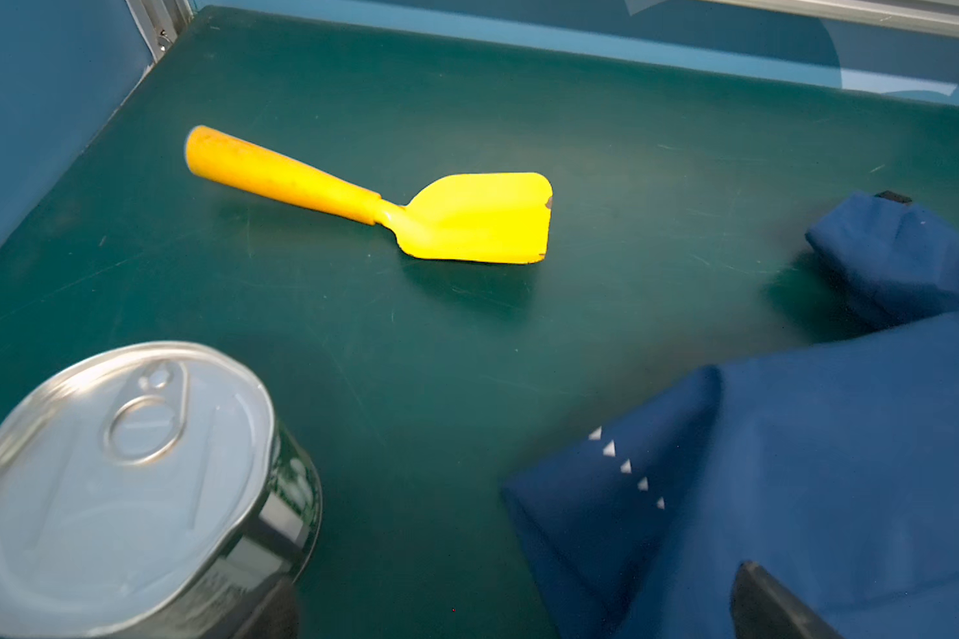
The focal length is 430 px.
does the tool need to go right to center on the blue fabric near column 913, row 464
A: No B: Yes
B
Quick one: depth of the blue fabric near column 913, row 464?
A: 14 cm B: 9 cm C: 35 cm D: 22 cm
A
